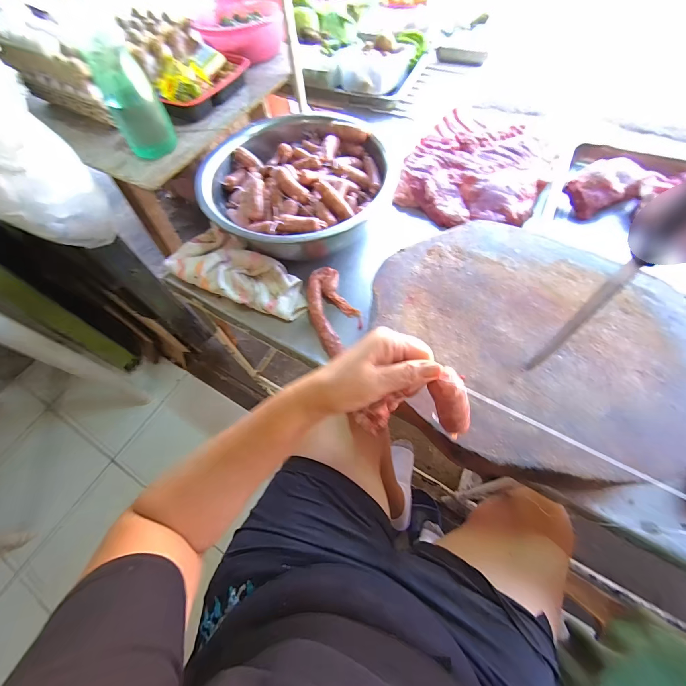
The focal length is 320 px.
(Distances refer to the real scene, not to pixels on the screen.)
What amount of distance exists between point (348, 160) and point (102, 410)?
1.291 m

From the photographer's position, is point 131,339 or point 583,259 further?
point 131,339

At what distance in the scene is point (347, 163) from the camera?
62.6 centimetres

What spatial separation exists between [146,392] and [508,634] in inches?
49.96

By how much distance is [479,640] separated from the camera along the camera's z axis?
373mm

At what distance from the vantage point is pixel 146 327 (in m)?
1.140

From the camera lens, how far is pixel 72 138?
2.125 ft

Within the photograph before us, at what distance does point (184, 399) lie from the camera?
3.968 ft

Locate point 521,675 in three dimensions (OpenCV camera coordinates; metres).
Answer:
(0.201, 0.375, 0.361)

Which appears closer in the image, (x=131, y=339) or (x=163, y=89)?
(x=163, y=89)

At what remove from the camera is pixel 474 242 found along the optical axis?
0.534 m

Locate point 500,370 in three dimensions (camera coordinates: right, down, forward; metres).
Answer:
(0.210, 0.036, 0.427)

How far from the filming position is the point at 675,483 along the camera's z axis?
380 mm

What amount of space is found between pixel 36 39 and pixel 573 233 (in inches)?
45.38

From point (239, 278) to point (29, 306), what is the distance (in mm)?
750

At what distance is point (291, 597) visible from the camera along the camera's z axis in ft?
1.158

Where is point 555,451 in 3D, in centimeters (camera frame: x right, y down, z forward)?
(24.2, 12.3, 36.5)

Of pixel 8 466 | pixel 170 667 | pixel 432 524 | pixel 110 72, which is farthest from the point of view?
pixel 8 466

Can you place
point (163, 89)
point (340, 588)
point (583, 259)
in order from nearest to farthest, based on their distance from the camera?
1. point (340, 588)
2. point (583, 259)
3. point (163, 89)

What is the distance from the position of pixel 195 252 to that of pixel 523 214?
0.670 metres

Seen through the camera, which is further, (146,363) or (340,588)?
(146,363)

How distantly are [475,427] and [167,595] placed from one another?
13.48 inches

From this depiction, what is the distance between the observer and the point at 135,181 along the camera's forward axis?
598 millimetres
